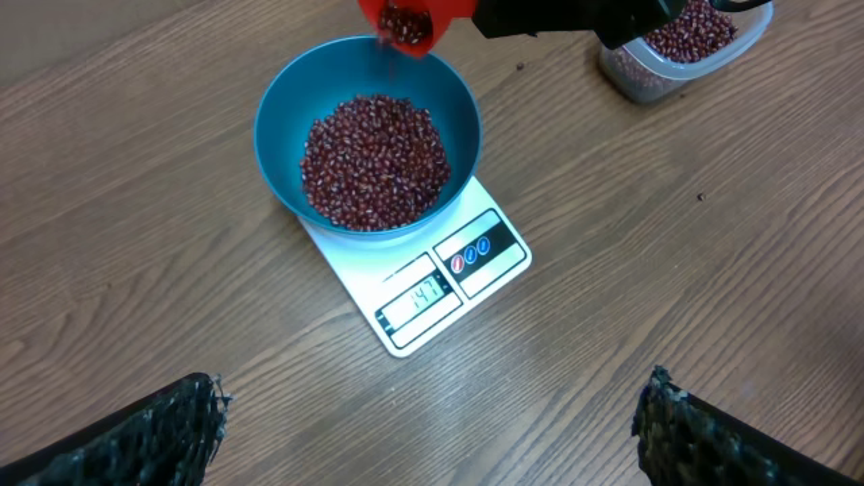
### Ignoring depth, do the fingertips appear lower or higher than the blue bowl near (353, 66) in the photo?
lower

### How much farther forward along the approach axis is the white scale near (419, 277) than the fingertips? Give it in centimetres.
approx. 25.4 centimetres

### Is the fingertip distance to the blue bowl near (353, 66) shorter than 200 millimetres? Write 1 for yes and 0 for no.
0

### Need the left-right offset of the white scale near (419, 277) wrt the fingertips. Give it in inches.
0.5 inches to the left

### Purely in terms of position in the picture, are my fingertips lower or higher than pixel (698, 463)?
higher

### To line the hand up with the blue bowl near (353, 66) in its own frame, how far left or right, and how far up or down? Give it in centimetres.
6.8 centimetres to the left, then 4.5 centimetres up

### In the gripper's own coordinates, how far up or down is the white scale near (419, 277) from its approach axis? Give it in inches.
4.6 inches down

